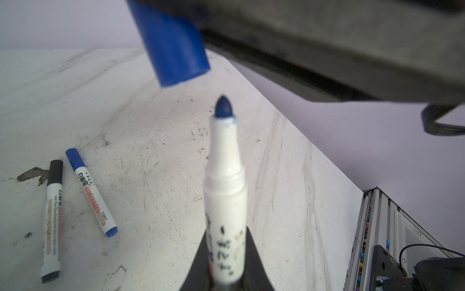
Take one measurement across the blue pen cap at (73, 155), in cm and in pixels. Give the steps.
Actual span: about 3.2 cm
Edge pixels: (70, 148), (79, 167)
Span in pixels = sqrt((79 - 70)^2 + (167 - 148)^2) = 21 px
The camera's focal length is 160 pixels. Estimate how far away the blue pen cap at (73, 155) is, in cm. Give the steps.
Depth = focal length * actual span / span in pixels = 160 * 3.2 / 21 = 24.4 cm
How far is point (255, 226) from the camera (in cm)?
29.8
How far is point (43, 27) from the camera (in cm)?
32.0
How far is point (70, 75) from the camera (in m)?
0.328
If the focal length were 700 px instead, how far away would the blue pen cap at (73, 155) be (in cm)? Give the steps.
Depth = focal length * actual span / span in pixels = 700 * 3.2 / 21 = 106.7 cm
